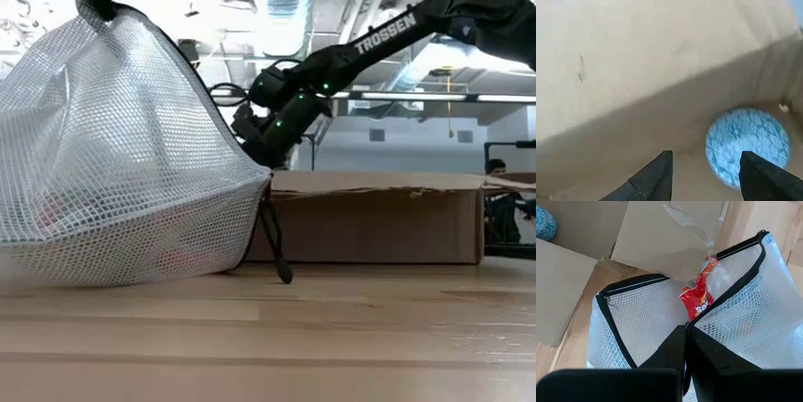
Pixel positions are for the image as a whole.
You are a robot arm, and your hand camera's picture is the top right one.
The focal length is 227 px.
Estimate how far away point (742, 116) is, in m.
0.176
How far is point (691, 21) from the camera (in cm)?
14.0
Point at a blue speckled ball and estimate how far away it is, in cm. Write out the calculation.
Position in the image: (747, 145)
Opposite edges: (707, 161), (783, 127)
Size in pixels = sqrt((783 - 707)**2 + (161 - 127)**2) = 83 px
Real size ~ 6.2 cm
Distance = focal length * real size / size in pixels = 227 * 6.2 / 83 = 17.0 cm
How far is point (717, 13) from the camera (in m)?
0.139
